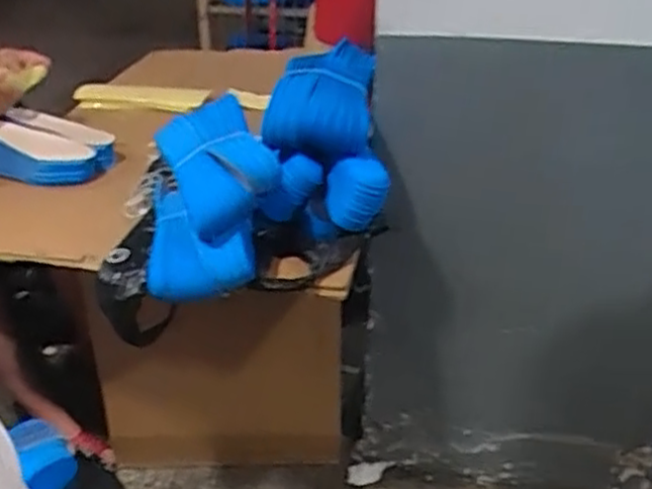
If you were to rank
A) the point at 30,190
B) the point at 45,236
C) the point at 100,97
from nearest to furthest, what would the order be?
1. the point at 45,236
2. the point at 30,190
3. the point at 100,97

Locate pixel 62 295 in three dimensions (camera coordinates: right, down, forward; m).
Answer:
(-0.683, 0.132, 1.935)

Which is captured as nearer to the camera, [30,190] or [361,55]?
[361,55]

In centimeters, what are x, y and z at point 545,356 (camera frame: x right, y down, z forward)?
(41.8, 21.3, 144.7)

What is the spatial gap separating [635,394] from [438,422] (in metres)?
0.39

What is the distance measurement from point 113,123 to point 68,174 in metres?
0.42

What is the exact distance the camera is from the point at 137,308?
1.26 m

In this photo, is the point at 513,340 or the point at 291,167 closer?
the point at 291,167

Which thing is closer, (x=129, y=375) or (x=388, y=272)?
(x=388, y=272)

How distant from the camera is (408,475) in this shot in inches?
63.96

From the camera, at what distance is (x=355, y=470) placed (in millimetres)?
1618

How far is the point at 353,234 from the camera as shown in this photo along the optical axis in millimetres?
1228

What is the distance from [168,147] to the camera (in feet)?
4.08

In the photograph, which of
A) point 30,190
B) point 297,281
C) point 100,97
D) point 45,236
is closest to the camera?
point 297,281

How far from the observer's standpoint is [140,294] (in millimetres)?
1170

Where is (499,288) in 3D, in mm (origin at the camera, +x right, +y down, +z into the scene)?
(333, 84, 1451)

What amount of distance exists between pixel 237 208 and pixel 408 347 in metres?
0.61

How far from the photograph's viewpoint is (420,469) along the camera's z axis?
1612 millimetres

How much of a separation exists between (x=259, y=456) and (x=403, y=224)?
684mm

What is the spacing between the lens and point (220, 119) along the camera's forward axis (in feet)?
4.20

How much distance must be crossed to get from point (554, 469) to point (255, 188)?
89.3cm

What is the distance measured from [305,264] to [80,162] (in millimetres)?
587

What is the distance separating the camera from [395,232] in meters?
1.24
